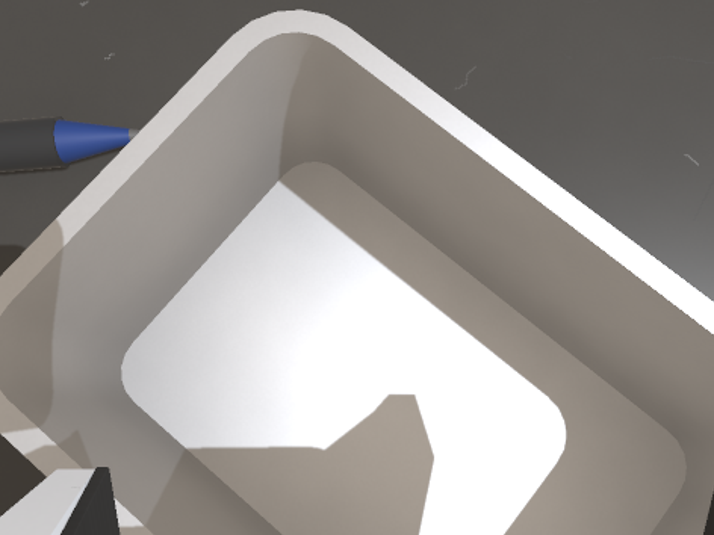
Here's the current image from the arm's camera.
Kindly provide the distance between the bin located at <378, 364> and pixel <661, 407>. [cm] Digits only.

7.2

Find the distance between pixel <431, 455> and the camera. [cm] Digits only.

17.5

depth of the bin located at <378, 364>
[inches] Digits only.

7.1

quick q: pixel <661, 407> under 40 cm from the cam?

yes

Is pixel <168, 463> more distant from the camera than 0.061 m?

yes

